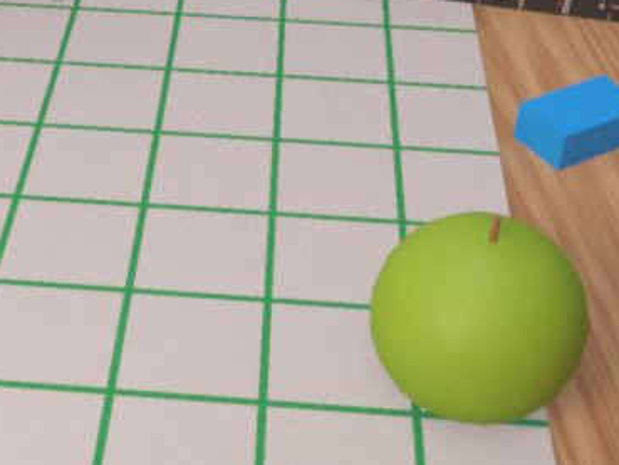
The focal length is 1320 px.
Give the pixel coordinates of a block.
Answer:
(581, 121)

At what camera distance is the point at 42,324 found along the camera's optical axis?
0.471 meters

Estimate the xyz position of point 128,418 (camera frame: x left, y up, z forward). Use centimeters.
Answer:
(6.0, -6.2, 44.0)

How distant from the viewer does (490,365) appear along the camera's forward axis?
1.350 ft

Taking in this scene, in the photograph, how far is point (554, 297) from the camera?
41.7 cm

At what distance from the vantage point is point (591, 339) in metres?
0.492

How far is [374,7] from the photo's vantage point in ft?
2.195

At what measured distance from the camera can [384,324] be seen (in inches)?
16.86

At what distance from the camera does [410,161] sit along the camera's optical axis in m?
0.567

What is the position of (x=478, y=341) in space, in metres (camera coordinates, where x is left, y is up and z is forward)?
(-0.051, -0.033, 0.410)

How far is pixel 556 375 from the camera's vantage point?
0.421 meters
